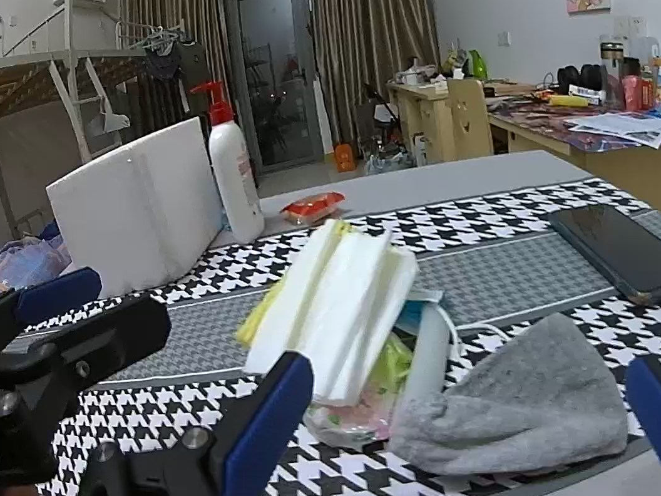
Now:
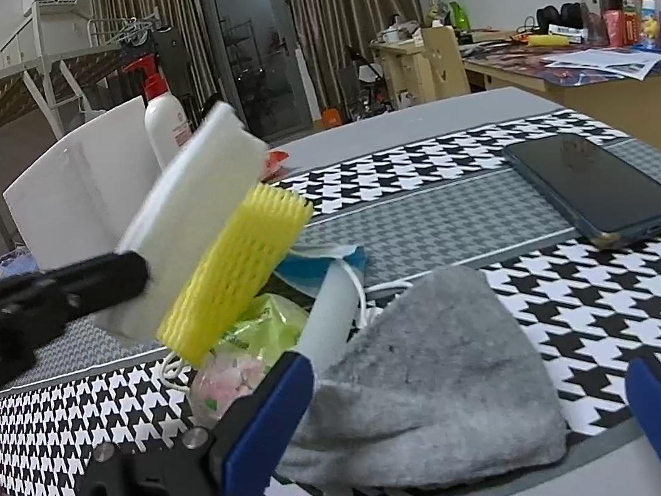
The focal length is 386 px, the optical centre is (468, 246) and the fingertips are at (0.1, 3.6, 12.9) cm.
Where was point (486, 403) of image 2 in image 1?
[577, 410]
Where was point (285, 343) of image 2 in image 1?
[398, 369]
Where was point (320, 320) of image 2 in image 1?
[424, 352]
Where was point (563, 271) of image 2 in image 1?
[608, 321]
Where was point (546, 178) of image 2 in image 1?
[588, 244]
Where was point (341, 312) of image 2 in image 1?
[439, 346]
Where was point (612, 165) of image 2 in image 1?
[639, 234]
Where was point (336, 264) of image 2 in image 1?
[430, 306]
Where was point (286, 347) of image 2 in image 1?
[399, 372]
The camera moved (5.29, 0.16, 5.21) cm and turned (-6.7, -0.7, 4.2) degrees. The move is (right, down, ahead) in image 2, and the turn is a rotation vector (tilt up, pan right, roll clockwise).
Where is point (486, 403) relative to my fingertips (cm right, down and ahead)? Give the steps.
Same point in image 1: (577, 410)
Lens distortion: too large to triangulate
Depth ~ 12.3 cm
Right of the camera ~ 0.6 cm
Down from the camera ~ 5.3 cm
Offset = (right, down, depth) - fingertips = (0.6, 5.3, 12.3) - (0.1, 3.6, 12.9) = (0.5, 1.7, -0.6) cm
Between the fingers? maybe
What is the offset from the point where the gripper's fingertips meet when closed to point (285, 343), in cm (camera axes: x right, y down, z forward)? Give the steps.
Same point in image 1: (398, 369)
Lens distortion: too large to triangulate
Depth ~ 16.2 cm
Right of the camera ~ -8.5 cm
Down from the camera ~ 4.6 cm
Offset = (right, down, depth) - fingertips = (-8.5, 4.6, 16.2) - (0.1, 3.6, 12.9) = (-8.6, 1.0, 3.3) cm
Between the fingers? no
